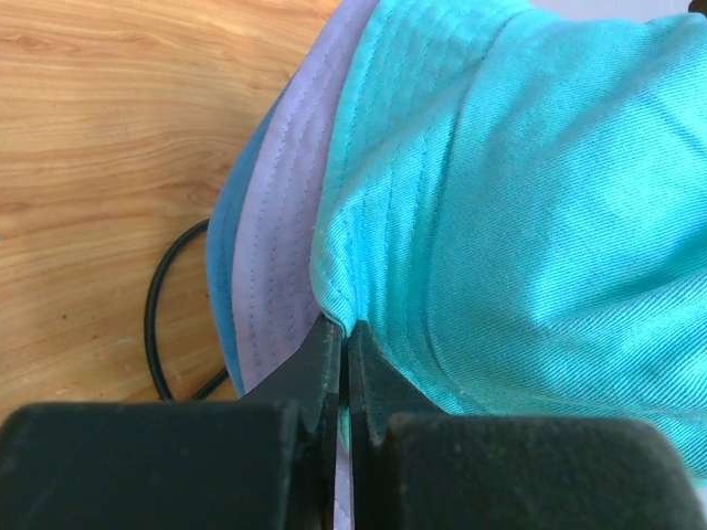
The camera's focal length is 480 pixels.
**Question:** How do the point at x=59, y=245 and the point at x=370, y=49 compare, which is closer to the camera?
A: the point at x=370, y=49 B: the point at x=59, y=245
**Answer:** A: the point at x=370, y=49

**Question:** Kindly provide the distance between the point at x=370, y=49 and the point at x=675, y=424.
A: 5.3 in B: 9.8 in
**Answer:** A: 5.3 in

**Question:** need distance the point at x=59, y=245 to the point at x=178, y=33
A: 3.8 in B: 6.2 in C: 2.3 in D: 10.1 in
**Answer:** B: 6.2 in

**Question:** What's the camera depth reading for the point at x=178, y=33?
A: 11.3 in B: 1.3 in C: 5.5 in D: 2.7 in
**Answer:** A: 11.3 in

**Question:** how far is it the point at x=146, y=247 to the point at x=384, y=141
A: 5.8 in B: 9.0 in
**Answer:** A: 5.8 in

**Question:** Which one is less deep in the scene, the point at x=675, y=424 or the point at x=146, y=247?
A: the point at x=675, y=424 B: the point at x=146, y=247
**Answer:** A: the point at x=675, y=424

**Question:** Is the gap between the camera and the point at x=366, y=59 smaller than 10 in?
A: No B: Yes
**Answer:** B: Yes

